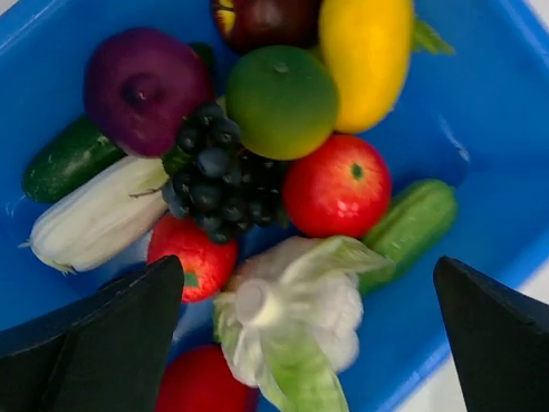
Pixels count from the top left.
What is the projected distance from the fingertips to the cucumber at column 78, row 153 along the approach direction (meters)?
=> 0.146 meters more.
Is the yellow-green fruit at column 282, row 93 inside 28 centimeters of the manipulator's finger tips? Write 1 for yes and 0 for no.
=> 1
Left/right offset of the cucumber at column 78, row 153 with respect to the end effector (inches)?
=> From here, 6.6 inches to the left.
